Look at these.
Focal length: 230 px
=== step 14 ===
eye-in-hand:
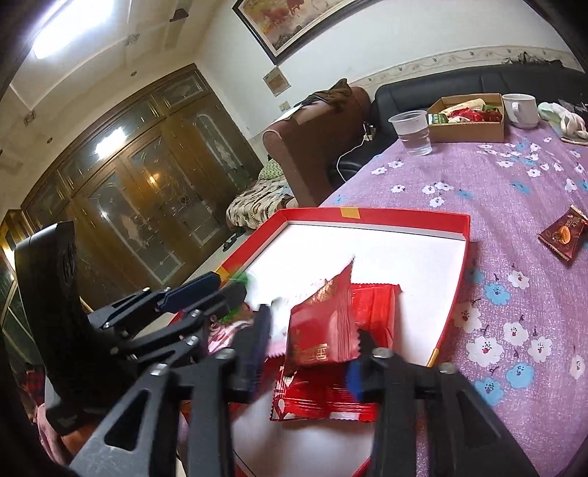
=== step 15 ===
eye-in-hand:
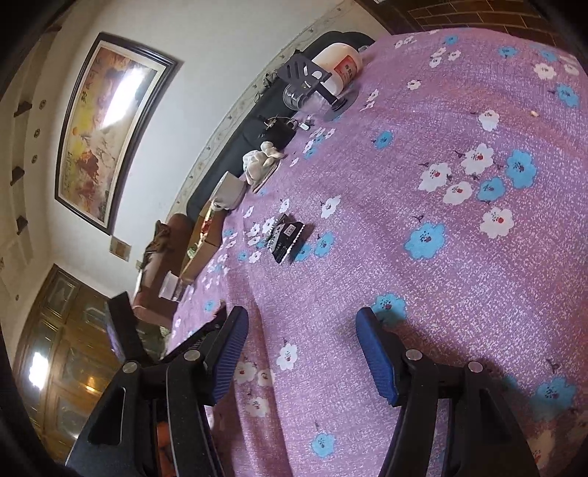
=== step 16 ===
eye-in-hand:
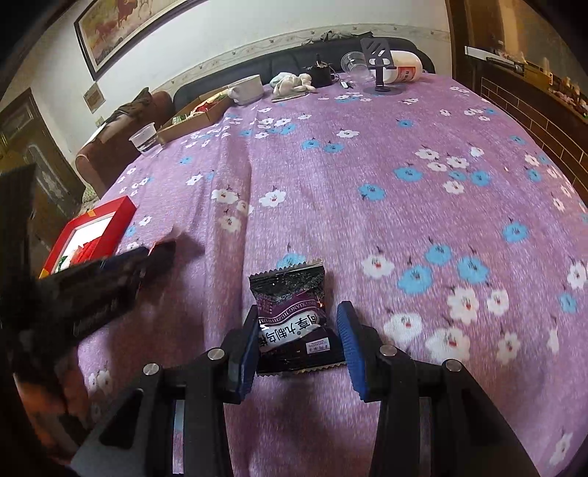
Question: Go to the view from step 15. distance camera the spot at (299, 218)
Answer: 0.25 meters.

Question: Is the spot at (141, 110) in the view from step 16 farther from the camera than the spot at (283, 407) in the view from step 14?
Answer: Yes.

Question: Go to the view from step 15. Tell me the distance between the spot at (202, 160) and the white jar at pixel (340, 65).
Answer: 1.60 meters.

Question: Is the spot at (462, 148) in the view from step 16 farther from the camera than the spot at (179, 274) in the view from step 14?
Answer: No.

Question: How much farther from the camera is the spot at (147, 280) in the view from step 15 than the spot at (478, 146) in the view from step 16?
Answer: 1.09 meters.

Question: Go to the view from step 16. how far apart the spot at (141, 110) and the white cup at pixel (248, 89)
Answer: 1.28 meters.

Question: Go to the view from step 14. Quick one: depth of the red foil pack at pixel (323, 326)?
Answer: 0.10 meters.

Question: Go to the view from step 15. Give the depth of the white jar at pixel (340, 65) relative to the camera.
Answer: 0.30 meters.

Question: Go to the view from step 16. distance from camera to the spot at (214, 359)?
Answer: 0.07 meters.

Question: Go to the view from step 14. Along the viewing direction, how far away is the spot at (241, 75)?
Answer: 2.14 meters.

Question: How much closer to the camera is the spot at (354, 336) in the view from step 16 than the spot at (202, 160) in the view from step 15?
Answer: 1.50 meters.

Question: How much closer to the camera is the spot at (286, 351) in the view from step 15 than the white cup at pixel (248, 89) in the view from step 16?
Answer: 0.27 meters.

